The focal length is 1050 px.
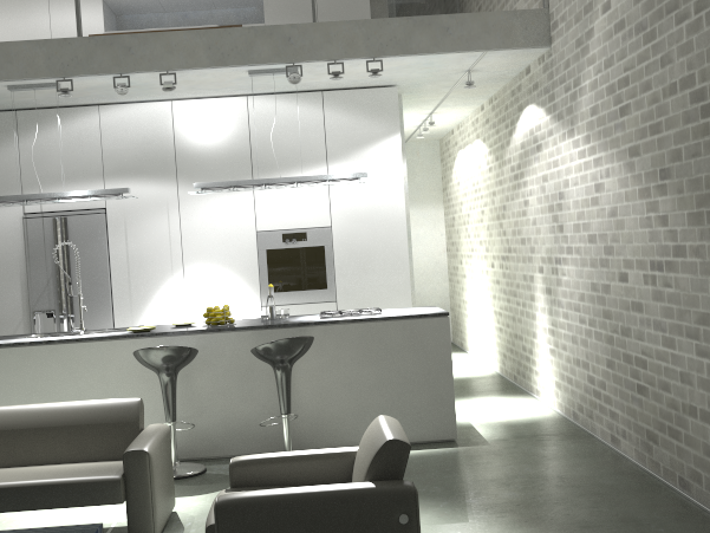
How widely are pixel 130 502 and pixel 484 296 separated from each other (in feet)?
24.3

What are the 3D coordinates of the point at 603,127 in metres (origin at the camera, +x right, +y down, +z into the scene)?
(1.66, -0.93, 7.04)

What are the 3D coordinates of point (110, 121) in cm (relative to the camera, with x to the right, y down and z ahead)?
(-226, -134, 966)

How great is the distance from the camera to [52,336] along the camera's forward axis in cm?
857

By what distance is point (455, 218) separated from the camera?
14.4 m

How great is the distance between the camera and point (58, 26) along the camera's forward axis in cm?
1172

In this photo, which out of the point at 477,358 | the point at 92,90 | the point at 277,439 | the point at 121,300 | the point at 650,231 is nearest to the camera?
the point at 650,231

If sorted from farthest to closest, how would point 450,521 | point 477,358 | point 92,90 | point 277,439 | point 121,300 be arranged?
1. point 477,358
2. point 121,300
3. point 92,90
4. point 277,439
5. point 450,521

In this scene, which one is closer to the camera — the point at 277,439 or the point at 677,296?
the point at 677,296

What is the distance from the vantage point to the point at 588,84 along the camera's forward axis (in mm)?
7317

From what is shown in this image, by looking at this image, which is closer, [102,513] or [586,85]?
[102,513]

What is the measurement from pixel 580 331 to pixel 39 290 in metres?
4.90

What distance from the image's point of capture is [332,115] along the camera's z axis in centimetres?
974

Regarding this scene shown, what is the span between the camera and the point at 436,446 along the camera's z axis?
780 cm

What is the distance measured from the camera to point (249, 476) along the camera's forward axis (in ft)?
16.5

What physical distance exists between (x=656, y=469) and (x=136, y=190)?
5.41 m

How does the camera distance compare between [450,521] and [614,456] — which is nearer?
[450,521]

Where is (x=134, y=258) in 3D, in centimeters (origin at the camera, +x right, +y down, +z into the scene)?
(-205, -8, 968)

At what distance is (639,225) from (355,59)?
9.53 ft

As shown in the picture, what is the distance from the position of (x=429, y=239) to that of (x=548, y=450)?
832cm

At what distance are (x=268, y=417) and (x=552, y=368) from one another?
265 cm

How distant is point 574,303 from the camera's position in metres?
8.13

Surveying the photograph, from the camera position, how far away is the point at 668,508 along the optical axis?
5.67 m
